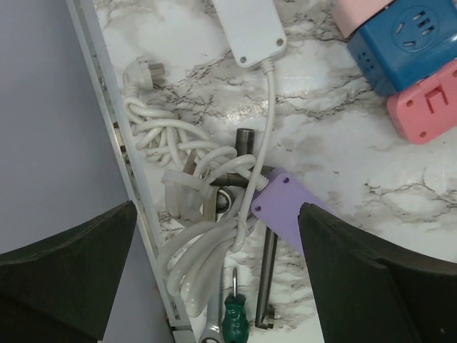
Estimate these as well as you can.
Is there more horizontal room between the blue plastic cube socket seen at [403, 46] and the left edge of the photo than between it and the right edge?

yes

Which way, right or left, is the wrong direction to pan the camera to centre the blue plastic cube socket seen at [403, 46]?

left

